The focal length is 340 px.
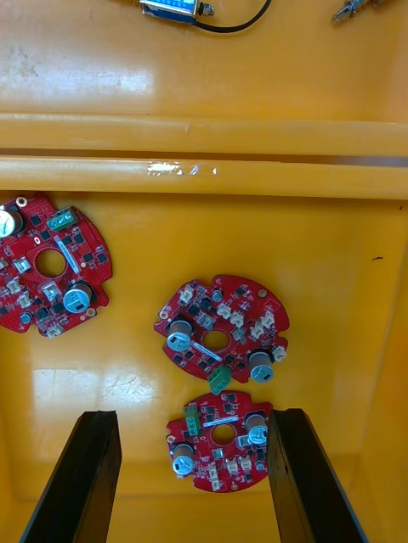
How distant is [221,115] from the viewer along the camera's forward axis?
203mm

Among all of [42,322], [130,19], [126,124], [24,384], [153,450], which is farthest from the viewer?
[153,450]

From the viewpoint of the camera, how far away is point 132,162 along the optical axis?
0.15 meters

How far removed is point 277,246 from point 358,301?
7.7cm

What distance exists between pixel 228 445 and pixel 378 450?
12.4cm

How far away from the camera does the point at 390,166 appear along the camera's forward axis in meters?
0.15

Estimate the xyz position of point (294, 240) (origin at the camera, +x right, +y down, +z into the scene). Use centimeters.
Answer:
(6.7, -1.6, 22.8)

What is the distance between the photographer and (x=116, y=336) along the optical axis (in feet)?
0.80

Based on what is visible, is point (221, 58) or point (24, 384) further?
point (24, 384)

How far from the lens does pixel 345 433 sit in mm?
283

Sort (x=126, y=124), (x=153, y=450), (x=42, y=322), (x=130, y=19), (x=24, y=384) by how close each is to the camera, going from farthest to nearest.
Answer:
(x=153, y=450)
(x=24, y=384)
(x=42, y=322)
(x=130, y=19)
(x=126, y=124)

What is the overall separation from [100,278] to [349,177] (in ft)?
0.53

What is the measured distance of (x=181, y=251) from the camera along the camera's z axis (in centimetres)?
22.6

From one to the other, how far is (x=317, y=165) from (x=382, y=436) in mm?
235

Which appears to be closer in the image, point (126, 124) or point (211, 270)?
point (126, 124)

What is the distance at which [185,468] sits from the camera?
255 millimetres

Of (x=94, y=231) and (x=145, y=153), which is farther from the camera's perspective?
(x=94, y=231)

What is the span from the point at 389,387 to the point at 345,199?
0.500ft

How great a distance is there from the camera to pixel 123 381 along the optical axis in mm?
255

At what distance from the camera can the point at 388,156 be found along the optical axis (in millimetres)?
152

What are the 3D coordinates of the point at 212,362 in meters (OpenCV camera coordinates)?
(0.012, 0.074, 0.248)

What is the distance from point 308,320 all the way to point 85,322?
162 millimetres

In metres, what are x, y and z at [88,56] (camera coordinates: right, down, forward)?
(-0.061, -0.119, 0.189)
